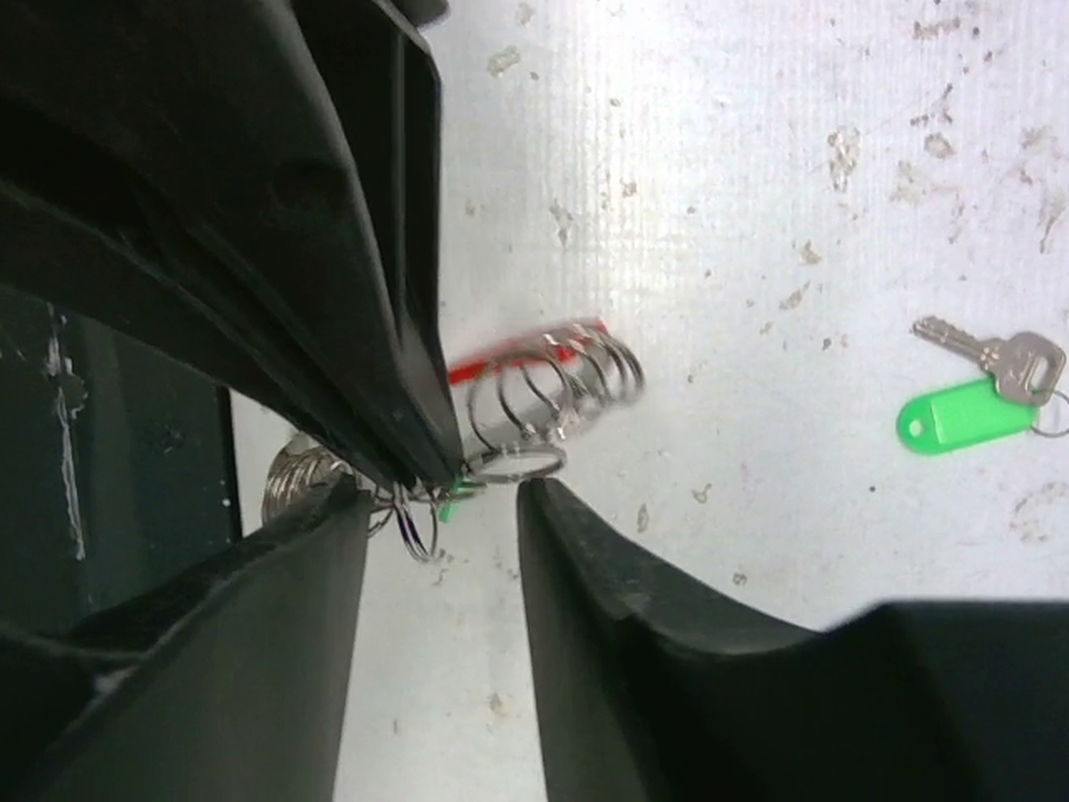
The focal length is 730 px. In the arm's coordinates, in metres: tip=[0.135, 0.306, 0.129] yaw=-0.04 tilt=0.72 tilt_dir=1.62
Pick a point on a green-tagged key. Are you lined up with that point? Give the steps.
Green-tagged key: at (957, 416)
Going straight down, the gripper lands at: (468, 398)
Error right in the picture ≈ 0.177 m
Error up in the picture ≈ -0.004 m
Picture right, in the arm's axes = (cos(yaw), sin(yaw)) = (cos(-0.04), sin(-0.04)) = (0.999, -0.040)
Picture up, in the arm's axes = (-sin(yaw), cos(yaw)) = (0.040, 0.999)
Move = error right × picture right + error up × picture up = 0.177 × (0.999, -0.040) + (-0.004) × (0.040, 0.999) = (0.177, -0.011) m
Goal = tip + move = (0.135, 0.306) + (0.177, -0.011) = (0.312, 0.295) m
Distance to move = √(0.177² + (-0.011)²) = 0.177 m
Lined up (within 0.02 m)? 0.177 ≥ 0.02, so no
